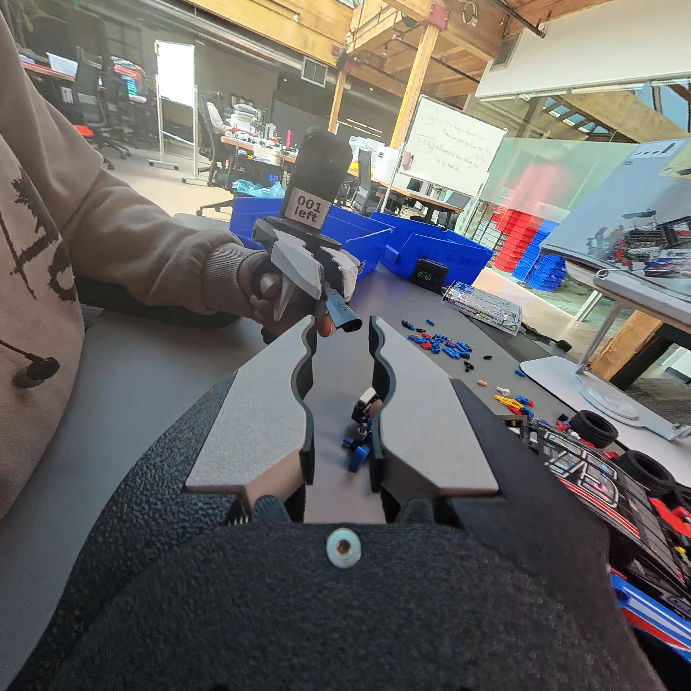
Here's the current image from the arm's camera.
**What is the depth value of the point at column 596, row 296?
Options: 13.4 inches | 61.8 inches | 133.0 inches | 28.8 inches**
133.0 inches

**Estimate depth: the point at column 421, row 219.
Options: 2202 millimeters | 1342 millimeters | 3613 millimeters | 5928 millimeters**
3613 millimeters

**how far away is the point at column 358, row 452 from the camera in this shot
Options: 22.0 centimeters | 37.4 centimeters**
22.0 centimeters

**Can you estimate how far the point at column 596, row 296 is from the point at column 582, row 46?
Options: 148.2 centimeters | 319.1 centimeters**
319.1 centimeters

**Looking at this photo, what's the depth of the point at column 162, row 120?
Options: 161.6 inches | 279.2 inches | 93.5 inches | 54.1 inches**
161.6 inches

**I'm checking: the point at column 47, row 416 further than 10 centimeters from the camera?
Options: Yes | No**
Yes

